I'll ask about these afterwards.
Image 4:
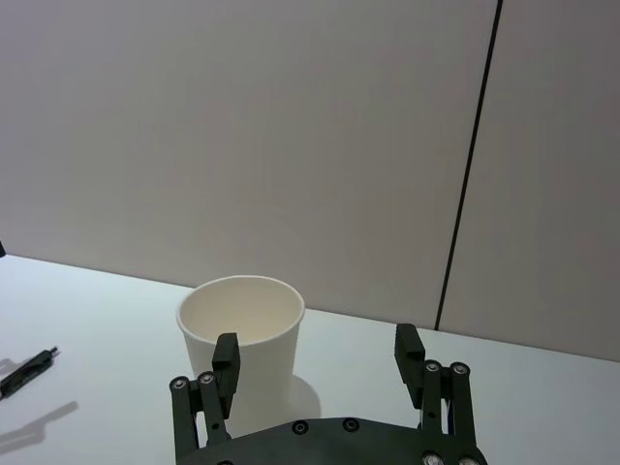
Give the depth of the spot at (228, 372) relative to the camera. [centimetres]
The depth of the spot at (228, 372) is 14.4 centimeters.
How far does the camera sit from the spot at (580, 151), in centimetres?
The estimated depth of the spot at (580, 151) from the camera is 32.4 centimeters.
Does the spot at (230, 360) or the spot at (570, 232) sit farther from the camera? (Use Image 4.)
Of the spot at (230, 360) and the spot at (570, 232), the one sitting further away is the spot at (570, 232).
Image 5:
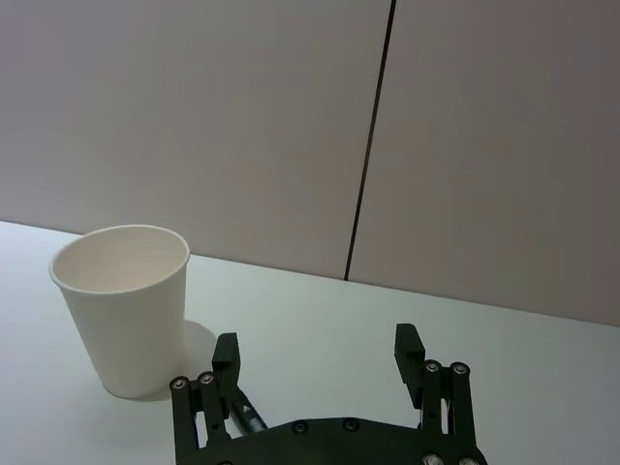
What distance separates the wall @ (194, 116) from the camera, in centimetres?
From the lens, the wall @ (194, 116) is about 39.3 centimeters away.
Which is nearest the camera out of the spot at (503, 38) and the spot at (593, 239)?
Comparing how far the spot at (503, 38) and the spot at (593, 239) are from the camera, the nearer is the spot at (503, 38).
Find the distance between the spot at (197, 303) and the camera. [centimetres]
The camera sees the spot at (197, 303) at a depth of 40.5 centimeters.
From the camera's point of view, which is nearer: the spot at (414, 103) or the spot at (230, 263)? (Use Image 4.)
Comparing the spot at (414, 103) with the spot at (230, 263), the nearer to the camera is the spot at (414, 103).
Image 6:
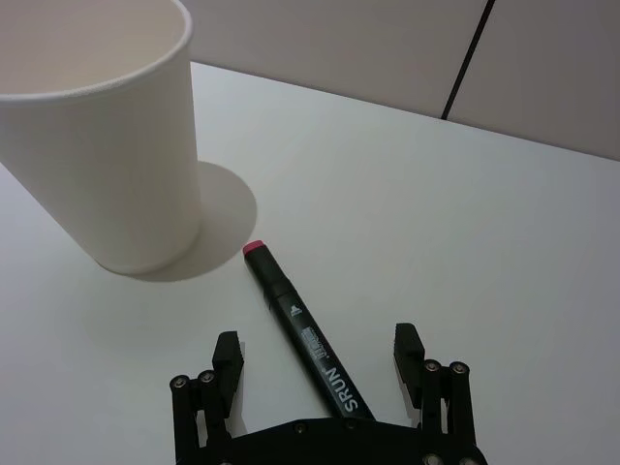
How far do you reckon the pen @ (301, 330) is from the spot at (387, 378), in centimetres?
The real-world distance between the pen @ (301, 330) and the spot at (387, 378) is approximately 4.7 centimeters.
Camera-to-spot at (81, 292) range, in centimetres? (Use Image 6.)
The spot at (81, 292) appears at a camera distance of 19.8 centimeters.
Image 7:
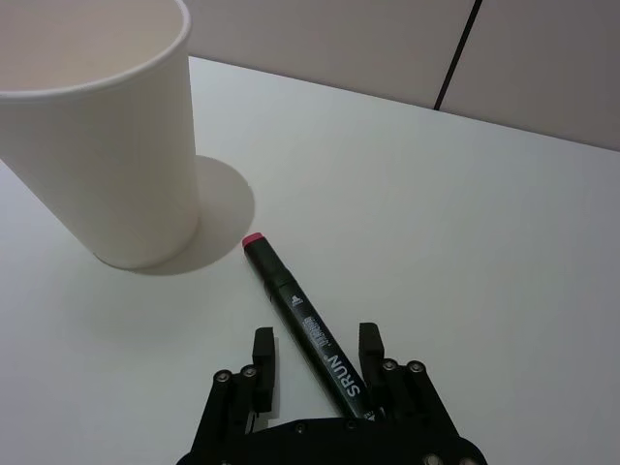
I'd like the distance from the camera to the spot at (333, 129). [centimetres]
Seen from the camera, the spot at (333, 129) lies at a depth of 28.6 centimeters.
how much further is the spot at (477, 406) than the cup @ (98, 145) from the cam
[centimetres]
The spot at (477, 406) sits deeper in the scene than the cup @ (98, 145), by 4.9 centimeters.
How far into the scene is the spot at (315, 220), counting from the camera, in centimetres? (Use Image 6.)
The depth of the spot at (315, 220) is 23.5 centimeters.
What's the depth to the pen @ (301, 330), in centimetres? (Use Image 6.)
From where the picture was taken, the pen @ (301, 330) is about 17.4 centimeters away.
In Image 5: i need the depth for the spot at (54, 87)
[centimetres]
The spot at (54, 87) lies at roughly 40.4 centimeters from the camera.
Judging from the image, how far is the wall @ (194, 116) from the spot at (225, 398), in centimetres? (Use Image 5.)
Going straight from the wall @ (194, 116) to the spot at (225, 398) covers 32.1 centimeters.
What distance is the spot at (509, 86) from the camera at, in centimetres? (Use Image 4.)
The estimated depth of the spot at (509, 86) from the camera is 32.1 centimeters.
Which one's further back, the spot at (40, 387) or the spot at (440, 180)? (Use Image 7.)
Of the two, the spot at (40, 387) and the spot at (440, 180), the farther is the spot at (440, 180).
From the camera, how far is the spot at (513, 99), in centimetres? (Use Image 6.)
The distance between the camera and the spot at (513, 99) comes out to 27.5 centimeters.
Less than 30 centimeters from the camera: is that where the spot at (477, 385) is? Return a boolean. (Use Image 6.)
true
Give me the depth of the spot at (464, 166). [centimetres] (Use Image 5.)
The distance between the camera and the spot at (464, 166) comes out to 36.5 centimeters.
